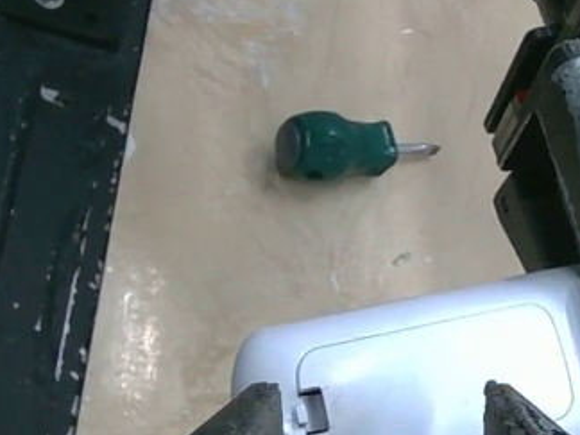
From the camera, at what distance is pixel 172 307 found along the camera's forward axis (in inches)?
13.44

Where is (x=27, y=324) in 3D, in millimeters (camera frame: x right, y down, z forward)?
(-102, 43, 321)

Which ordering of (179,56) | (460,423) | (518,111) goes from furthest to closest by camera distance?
(179,56) > (518,111) > (460,423)

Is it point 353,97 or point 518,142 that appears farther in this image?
point 353,97

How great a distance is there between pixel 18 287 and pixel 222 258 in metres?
0.09

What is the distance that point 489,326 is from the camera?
0.568ft

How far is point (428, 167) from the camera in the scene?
1.382 ft

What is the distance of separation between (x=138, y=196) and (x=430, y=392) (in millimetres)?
219

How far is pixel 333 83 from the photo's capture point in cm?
42.3

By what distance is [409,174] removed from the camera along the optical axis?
1.360 feet

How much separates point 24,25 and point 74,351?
0.15m

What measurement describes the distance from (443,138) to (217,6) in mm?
139

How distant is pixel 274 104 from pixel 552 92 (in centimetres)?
23.8

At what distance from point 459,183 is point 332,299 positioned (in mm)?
109

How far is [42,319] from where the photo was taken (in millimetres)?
323

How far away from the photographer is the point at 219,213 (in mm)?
367

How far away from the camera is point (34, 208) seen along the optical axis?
341 mm

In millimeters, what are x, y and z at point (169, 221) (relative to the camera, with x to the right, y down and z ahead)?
(-52, 2, 358)

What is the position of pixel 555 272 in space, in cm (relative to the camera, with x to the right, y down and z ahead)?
(6.5, 1.3, 18.2)

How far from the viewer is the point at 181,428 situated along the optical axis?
1.052 feet

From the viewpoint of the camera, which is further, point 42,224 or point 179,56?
point 179,56

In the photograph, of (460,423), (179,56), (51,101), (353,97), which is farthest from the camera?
(353,97)
